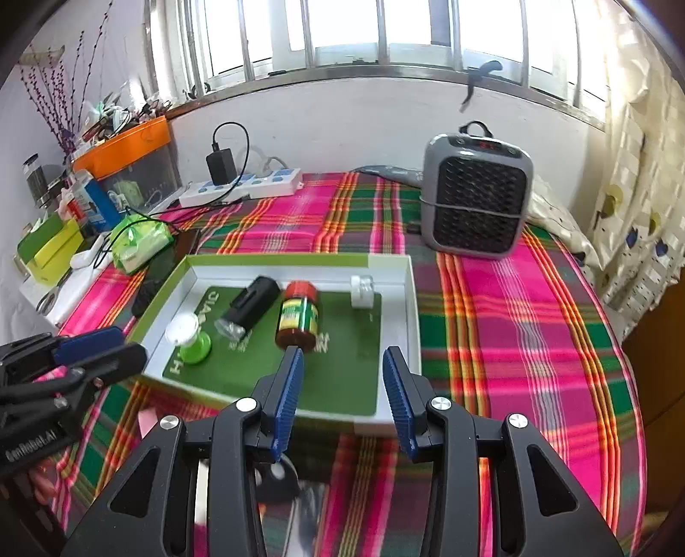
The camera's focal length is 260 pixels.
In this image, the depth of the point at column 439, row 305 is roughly 23.1 centimetres.
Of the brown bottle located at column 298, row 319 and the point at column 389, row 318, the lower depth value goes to the brown bottle located at column 298, row 319.
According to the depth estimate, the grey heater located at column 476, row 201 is 22.8 centimetres from the camera.
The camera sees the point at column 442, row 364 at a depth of 18.6 centimetres.
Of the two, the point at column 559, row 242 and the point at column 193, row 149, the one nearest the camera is the point at column 559, row 242.
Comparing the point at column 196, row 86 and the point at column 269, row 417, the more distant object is the point at column 196, row 86.
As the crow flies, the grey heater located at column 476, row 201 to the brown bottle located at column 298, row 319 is 19.9 centimetres.
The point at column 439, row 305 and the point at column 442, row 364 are 6.2 centimetres apart.
